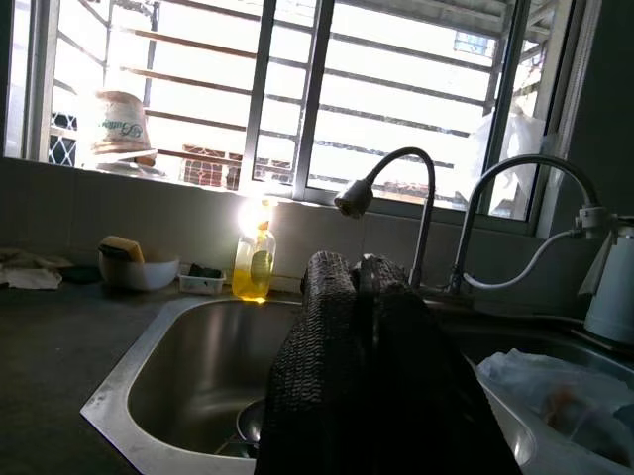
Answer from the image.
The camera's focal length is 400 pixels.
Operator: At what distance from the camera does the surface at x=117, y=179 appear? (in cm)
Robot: 76 cm.
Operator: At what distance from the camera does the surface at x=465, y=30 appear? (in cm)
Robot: 94 cm.
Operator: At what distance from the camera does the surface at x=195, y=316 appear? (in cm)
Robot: 66 cm.
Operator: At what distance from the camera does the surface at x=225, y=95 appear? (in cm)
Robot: 103 cm.
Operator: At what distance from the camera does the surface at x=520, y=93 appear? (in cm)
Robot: 99 cm.
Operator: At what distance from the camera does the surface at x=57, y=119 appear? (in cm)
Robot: 85 cm.
